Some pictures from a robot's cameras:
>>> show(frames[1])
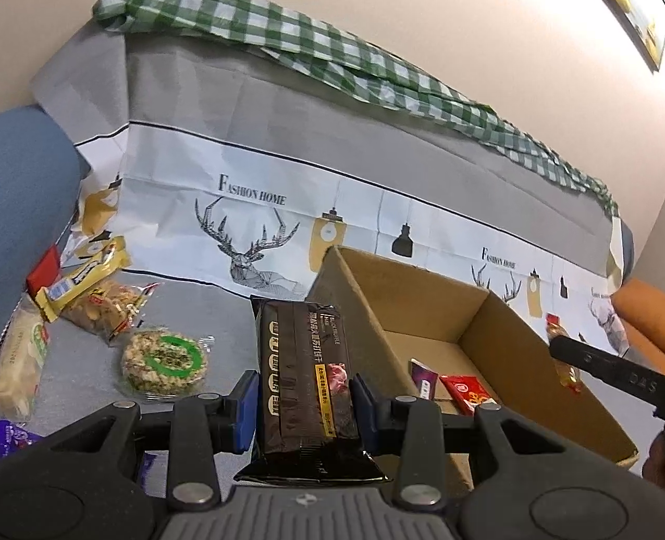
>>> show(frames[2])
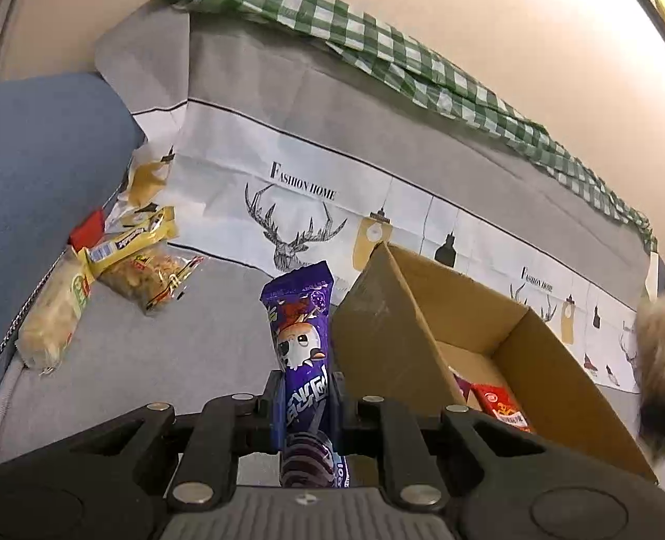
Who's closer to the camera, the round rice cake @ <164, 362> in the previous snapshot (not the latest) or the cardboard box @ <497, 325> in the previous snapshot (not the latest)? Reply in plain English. Should be the round rice cake.
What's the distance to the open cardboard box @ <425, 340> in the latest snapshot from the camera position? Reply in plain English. Maybe 11.4 inches.
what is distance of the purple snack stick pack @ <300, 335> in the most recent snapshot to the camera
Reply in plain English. 5.4 inches or so.
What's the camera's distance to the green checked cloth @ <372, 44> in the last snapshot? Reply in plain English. The green checked cloth @ <372, 44> in the last snapshot sits about 23.5 inches away.
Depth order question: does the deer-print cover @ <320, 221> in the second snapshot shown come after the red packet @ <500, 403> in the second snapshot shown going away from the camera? yes
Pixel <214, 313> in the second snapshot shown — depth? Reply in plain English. Pixel <214, 313> in the second snapshot shown sits about 15.4 inches away.
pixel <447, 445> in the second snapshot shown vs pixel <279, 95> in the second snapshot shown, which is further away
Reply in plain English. That would be pixel <279, 95> in the second snapshot shown.
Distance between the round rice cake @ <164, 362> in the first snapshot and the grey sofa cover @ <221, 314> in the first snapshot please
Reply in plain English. Just about 5.7 inches.
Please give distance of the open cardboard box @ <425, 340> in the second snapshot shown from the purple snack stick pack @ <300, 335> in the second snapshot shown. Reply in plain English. That's roughly 6.9 inches.
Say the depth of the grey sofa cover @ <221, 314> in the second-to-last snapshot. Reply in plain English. 17.8 inches, roughly.
